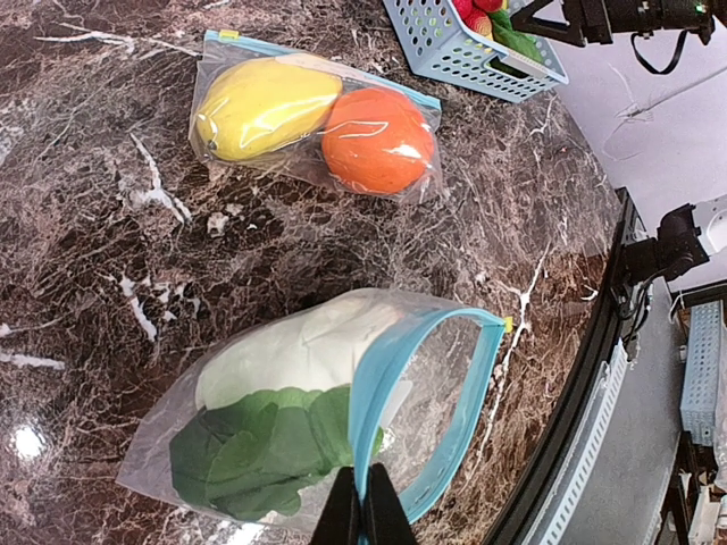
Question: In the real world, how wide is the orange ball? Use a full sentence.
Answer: The width across the orange ball works out to 7.0 centimetres.

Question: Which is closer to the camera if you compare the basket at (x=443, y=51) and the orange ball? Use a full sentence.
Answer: Looking at the basket at (x=443, y=51) and the orange ball, what sits nearer the lens is the orange ball.

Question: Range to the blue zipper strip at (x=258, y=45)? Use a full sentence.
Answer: In camera coordinates, the blue zipper strip at (x=258, y=45) has a depth of 25.3 centimetres.

